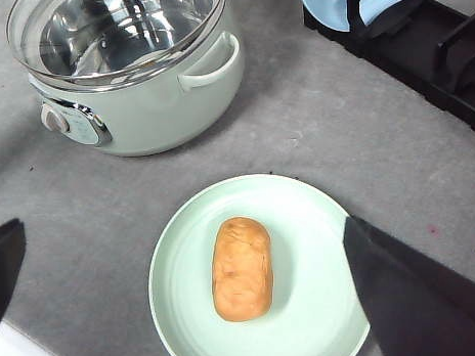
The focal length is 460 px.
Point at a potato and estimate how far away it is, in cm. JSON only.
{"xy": [243, 278], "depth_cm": 39.0}
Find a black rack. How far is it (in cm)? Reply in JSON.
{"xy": [438, 50], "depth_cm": 46.2}
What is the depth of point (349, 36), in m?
0.559
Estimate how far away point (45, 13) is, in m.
0.556
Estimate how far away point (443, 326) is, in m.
0.083
